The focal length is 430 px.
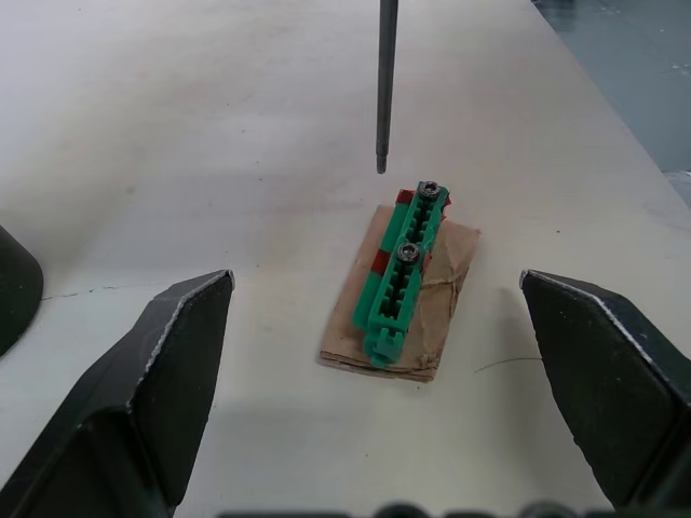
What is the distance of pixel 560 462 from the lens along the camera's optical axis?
3.07 inches

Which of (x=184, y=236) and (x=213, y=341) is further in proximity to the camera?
(x=184, y=236)

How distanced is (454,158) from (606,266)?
5.3cm

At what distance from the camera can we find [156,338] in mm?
67

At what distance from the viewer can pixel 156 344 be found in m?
0.07

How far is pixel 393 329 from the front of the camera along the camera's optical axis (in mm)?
92

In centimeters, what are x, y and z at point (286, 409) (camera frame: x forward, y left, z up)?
(8.8, 1.1, -3.2)

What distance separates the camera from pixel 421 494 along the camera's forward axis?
7.8 cm

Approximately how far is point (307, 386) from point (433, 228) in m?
0.05

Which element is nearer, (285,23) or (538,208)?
(538,208)

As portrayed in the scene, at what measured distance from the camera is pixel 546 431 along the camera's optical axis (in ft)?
0.27

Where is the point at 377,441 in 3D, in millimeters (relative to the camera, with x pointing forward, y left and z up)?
(84, -7, -37)

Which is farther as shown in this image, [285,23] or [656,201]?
[285,23]

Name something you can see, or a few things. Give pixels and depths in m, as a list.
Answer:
- small green-topped block [404, 272]: 0.100 m

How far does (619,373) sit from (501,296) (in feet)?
0.12

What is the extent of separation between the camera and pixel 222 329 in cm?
9.7

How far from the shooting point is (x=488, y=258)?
109 millimetres

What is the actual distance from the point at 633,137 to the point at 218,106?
0.470ft
